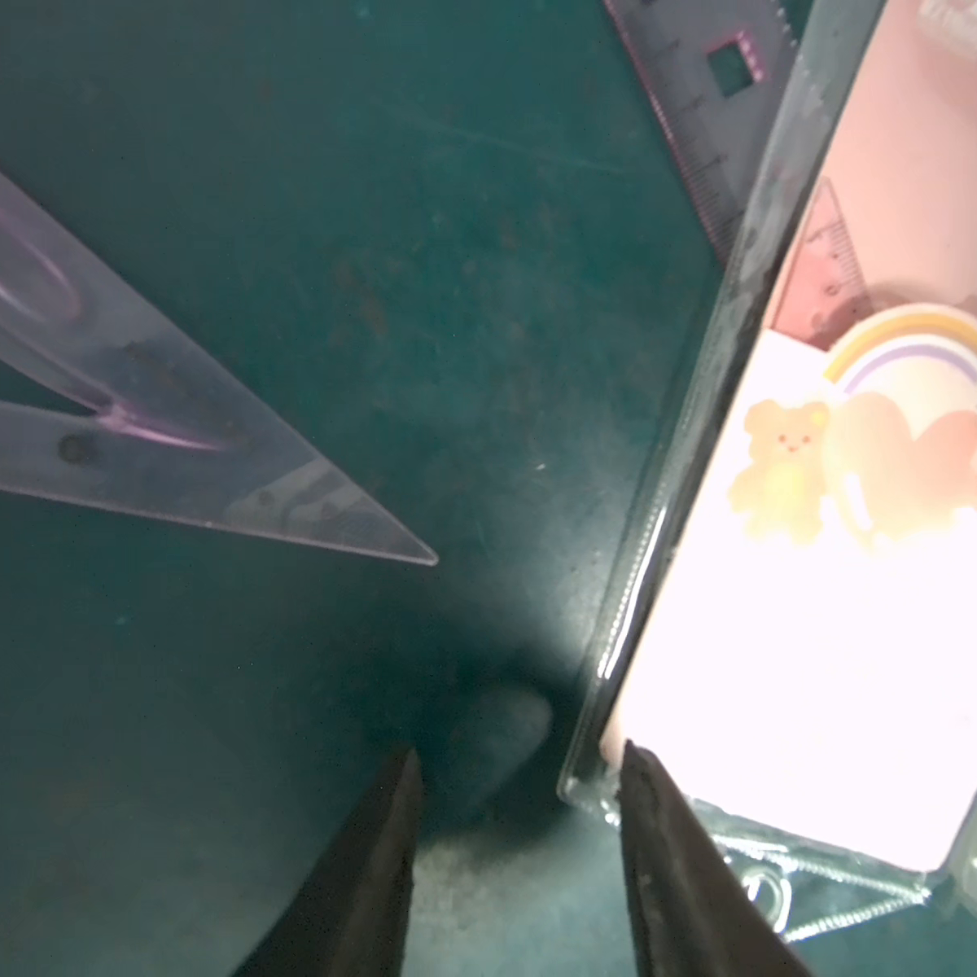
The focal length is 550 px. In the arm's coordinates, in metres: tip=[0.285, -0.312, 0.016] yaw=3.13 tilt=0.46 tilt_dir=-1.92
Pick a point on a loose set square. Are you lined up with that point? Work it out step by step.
Loose set square: pixel (3, 339)
Where the gripper would land: (522, 773)
Gap right in the image ≈ -0.079 m
Gap up in the image ≈ 0.070 m
Image right, in the arm's axes = (cos(yaw), sin(yaw)) = (cos(3.13), sin(3.13)) = (-1.000, 0.012)
Image up, in the arm's axes = (-sin(yaw), cos(yaw)) = (-0.012, -1.000)
Move = gap right * image right + gap up * image up = -0.079 * (-1.000, 0.012) + 0.070 * (-0.012, -1.000) = (0.078, -0.071) m
New position = tip + move = (0.285, -0.312) + (0.078, -0.071) = (0.363, -0.383) m
Distance to move = sqrt(0.078^2 + (-0.071)^2) = 0.105 m
Lined up (within 0.02 m)? 0.105 >= 0.02, so no
